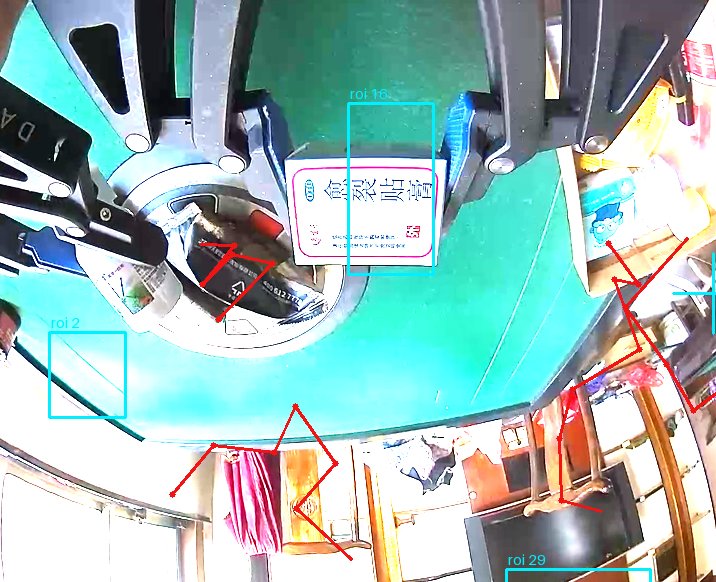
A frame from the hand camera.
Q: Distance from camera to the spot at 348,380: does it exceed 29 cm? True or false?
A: True
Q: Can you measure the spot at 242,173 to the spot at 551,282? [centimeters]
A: 30.3 cm
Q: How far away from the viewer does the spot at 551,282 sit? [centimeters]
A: 28.7 cm
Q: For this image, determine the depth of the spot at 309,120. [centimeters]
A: 16.7 cm
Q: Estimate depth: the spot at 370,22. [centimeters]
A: 12.6 cm
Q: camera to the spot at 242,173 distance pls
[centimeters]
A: 8.5 cm
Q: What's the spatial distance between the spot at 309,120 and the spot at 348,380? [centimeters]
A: 30.4 cm
